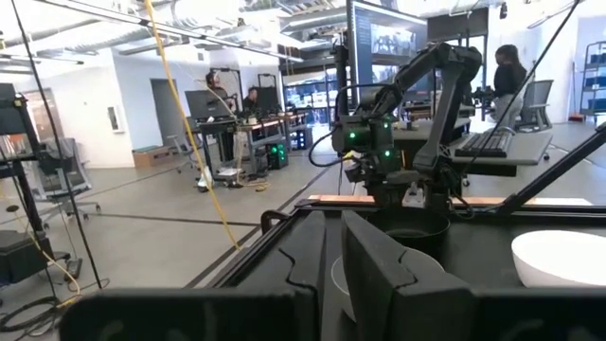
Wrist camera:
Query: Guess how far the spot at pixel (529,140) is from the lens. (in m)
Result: Along the camera's viewing axis, the spot at pixel (529,140) is 1.24 metres out.
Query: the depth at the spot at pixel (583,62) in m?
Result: In camera coordinates, the spot at pixel (583,62) has a depth of 5.12 metres.
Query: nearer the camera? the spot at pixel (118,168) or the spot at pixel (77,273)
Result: Of the spot at pixel (118,168) and the spot at pixel (77,273), the one in front from the camera's view is the spot at pixel (77,273).
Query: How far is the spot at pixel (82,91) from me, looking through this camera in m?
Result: Looking through the camera, the spot at pixel (82,91) is about 6.39 metres away.
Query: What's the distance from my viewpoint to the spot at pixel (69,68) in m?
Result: In this image, the depth of the spot at pixel (69,68) is roughly 6.26 metres.
